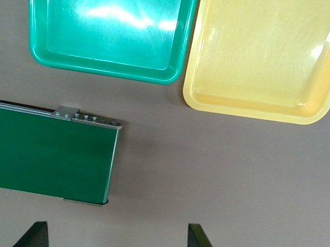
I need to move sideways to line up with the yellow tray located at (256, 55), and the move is 22 centimeters to the right.
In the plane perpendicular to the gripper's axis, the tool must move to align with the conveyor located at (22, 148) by 18 centimeters to the left and 2 centimeters up.
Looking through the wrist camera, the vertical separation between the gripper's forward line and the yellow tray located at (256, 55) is 18 centimeters up.
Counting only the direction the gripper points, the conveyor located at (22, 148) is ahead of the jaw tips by 24 centimeters.
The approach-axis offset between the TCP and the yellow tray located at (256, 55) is 26 centimeters.
